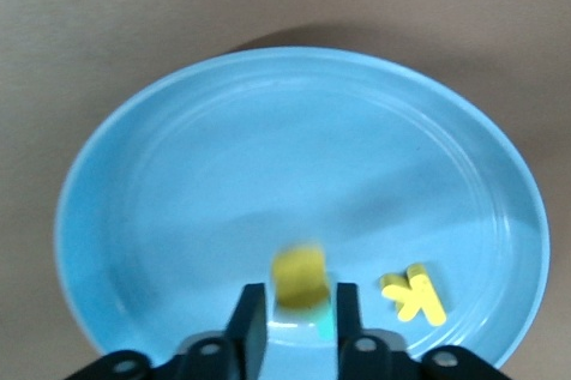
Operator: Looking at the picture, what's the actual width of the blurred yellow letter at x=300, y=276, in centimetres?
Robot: Just about 1.7 cm.
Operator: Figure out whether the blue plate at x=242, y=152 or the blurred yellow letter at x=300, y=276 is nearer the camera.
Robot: The blurred yellow letter is nearer.
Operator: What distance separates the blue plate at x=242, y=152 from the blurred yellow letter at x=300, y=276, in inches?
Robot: Just about 2.4 in.
